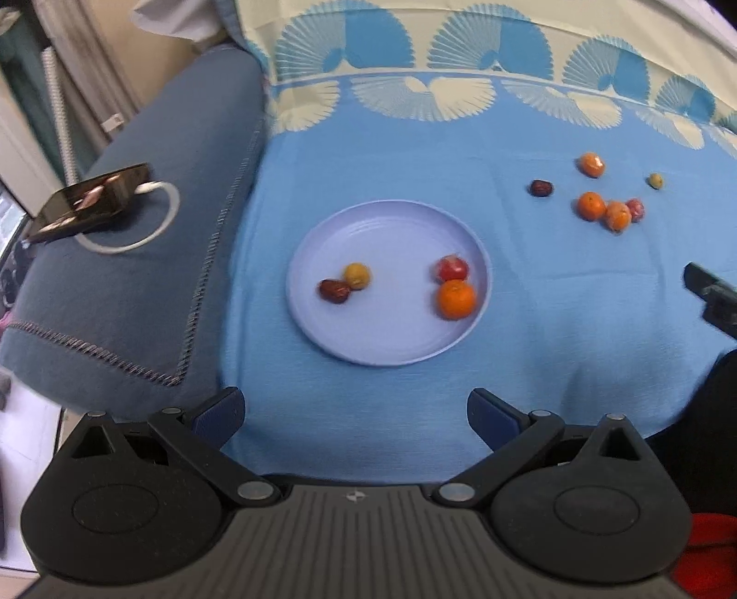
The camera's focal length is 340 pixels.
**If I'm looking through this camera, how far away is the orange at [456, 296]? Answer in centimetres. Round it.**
Seen from the camera, the orange at [456, 296] lies at a depth of 30 centimetres.

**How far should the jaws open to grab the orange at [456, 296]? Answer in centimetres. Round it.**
A gripper closing on the orange at [456, 296] needs an opening of about 4 centimetres.

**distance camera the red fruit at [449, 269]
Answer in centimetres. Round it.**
In this image, the depth of the red fruit at [449, 269] is roughly 32 centimetres.

